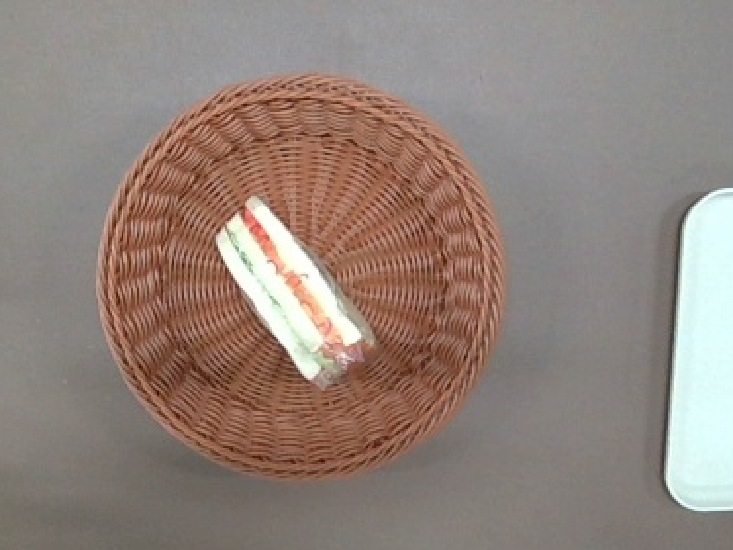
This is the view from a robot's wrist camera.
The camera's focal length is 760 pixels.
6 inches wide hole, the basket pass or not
No.
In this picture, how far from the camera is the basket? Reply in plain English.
About 22.6 inches from the camera.
